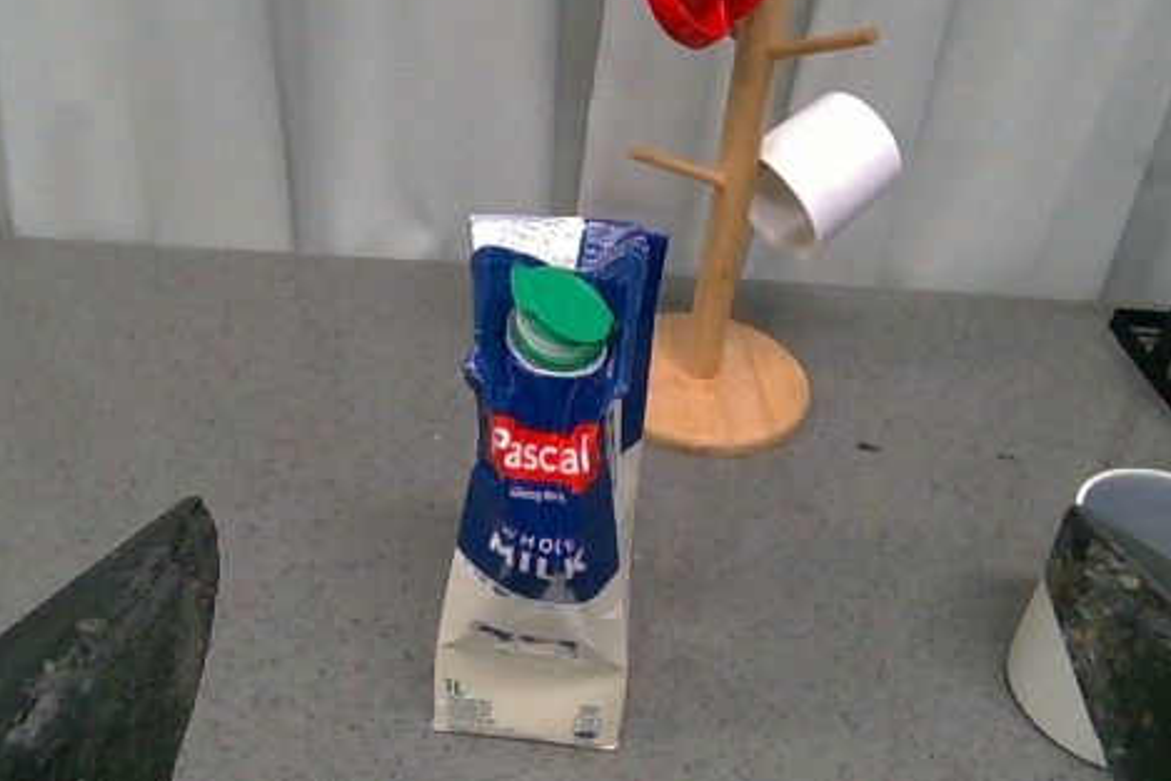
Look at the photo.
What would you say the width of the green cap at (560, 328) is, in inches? I'd estimate 1.2 in.
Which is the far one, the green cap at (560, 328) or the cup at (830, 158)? That would be the cup.
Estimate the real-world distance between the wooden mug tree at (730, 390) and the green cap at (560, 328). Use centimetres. Close to 31.3 cm.
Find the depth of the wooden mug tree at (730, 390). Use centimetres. Looks like 58.6 cm.
